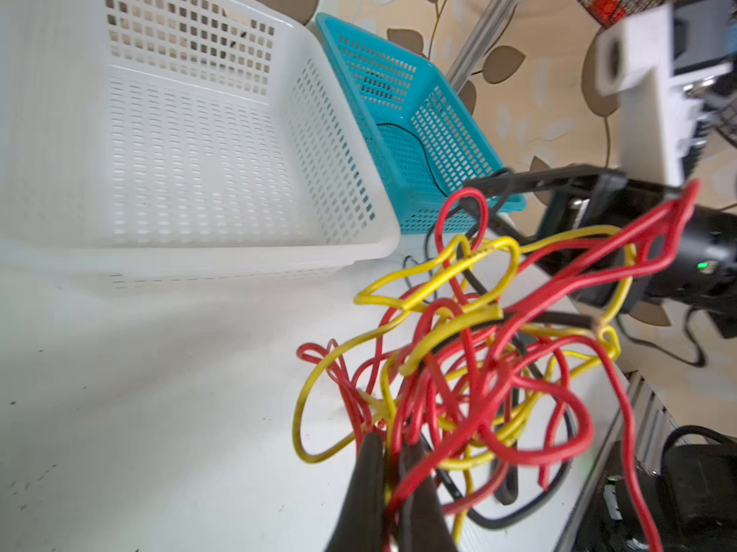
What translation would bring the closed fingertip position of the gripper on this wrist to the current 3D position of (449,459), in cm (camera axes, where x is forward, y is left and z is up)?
(0.1, -1.9, -0.3)

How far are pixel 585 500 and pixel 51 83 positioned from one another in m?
0.66

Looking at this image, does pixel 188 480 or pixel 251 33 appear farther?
pixel 251 33

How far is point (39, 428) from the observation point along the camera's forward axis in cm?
20.7

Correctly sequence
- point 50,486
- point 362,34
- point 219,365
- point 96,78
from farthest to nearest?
point 362,34 > point 96,78 > point 219,365 > point 50,486

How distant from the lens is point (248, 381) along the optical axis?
10.58 inches

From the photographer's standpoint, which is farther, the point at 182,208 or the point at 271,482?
the point at 182,208

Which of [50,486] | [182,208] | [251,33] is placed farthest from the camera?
[251,33]

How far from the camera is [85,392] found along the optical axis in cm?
22.3

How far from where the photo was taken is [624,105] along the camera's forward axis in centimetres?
16.7

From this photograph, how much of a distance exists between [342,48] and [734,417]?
0.89m

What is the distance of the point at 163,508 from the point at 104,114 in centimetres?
34.3

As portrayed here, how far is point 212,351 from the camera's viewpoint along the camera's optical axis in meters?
0.27

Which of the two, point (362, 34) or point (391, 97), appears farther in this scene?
point (391, 97)

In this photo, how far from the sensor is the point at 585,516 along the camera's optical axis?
343 millimetres

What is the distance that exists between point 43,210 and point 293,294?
0.598 feet

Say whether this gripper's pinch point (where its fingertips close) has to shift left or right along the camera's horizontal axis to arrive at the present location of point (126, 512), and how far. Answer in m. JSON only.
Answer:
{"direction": "left", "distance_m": 0.155}

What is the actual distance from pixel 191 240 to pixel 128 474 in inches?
7.01

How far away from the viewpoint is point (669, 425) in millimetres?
527

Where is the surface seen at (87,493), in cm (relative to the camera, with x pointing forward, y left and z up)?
(20.0, 16.9, -12.3)

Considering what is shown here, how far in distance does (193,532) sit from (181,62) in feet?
1.47

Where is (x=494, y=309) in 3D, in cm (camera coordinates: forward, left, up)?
(9.0, -3.8, -0.9)

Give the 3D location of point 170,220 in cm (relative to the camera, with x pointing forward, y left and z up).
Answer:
(30.5, 18.5, 4.9)

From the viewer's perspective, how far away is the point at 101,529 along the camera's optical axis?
19.5 cm

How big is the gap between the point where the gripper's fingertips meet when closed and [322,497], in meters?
0.20

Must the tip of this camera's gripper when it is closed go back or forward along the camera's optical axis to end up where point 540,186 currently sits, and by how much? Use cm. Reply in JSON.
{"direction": "forward", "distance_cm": 8.1}

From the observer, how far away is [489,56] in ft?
2.25
